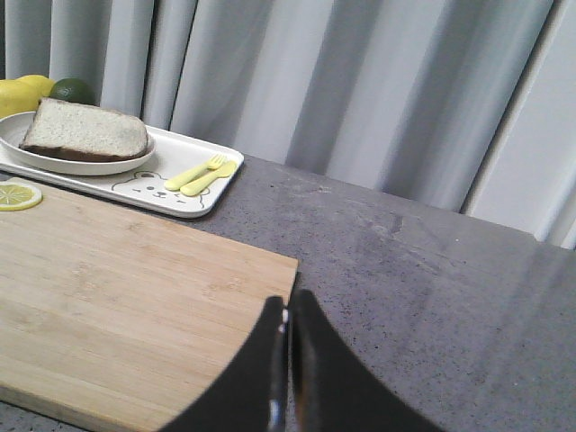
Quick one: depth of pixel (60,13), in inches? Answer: 30
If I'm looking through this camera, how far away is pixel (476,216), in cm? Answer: 77
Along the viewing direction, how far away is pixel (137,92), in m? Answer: 0.79
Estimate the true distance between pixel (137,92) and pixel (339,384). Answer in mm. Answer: 801
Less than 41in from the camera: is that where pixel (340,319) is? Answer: yes
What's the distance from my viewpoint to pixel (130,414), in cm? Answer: 27
